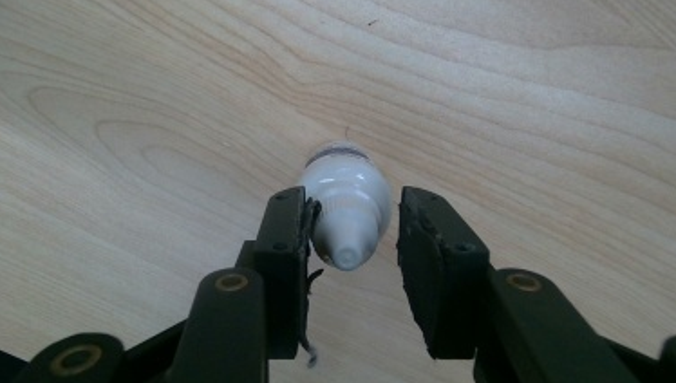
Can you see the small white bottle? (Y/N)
Y
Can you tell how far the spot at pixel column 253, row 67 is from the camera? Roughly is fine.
15 cm
